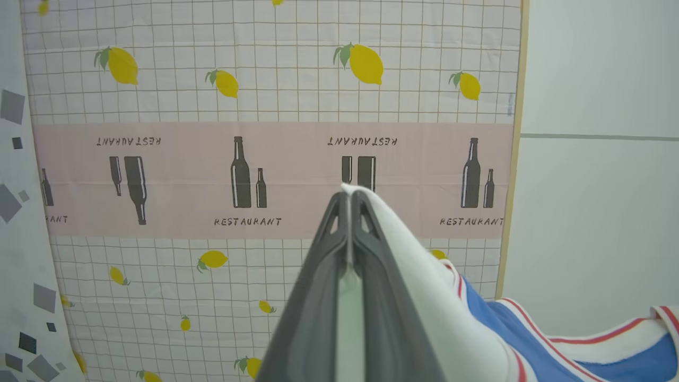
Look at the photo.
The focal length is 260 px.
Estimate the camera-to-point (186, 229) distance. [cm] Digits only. 66.5
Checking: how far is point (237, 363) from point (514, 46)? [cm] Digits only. 113.2
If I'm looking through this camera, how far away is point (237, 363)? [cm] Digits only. 73.1
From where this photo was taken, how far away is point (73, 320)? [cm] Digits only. 70.4
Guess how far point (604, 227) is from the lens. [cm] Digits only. 89.1
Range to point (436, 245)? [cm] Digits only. 68.8
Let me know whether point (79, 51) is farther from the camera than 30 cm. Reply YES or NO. YES
